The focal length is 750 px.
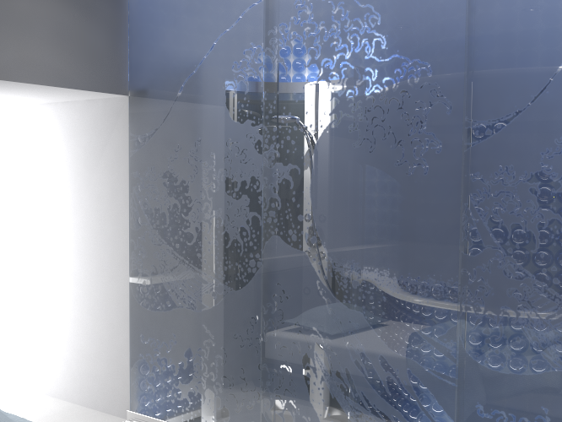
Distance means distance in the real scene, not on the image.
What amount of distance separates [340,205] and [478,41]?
96 centimetres

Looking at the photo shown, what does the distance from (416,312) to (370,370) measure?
37 centimetres

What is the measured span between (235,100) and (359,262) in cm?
111

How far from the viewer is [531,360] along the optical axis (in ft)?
10.1

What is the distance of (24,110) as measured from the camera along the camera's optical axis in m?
5.08

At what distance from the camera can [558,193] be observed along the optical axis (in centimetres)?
301

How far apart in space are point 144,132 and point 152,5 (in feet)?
2.39

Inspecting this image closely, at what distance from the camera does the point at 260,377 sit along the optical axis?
395 cm

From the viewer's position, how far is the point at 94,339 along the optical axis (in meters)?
4.74

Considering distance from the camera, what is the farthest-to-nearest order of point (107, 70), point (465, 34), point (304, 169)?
1. point (107, 70)
2. point (304, 169)
3. point (465, 34)

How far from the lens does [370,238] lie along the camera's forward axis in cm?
352

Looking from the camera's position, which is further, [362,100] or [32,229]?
[32,229]

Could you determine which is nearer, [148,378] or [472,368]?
[472,368]

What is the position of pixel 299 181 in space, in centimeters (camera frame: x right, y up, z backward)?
(9, 14, -374)

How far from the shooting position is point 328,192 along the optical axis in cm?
364

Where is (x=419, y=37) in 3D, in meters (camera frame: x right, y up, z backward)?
(0.61, 0.76, -3.35)

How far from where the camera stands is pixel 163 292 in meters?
4.34

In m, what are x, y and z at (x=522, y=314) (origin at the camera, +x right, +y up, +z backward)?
(0.98, -0.42, -3.10)

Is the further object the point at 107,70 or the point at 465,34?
the point at 107,70

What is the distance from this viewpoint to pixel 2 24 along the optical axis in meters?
3.72

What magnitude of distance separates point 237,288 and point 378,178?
103cm

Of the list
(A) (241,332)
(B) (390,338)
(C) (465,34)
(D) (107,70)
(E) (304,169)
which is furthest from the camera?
(D) (107,70)

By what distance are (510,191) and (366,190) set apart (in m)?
0.67
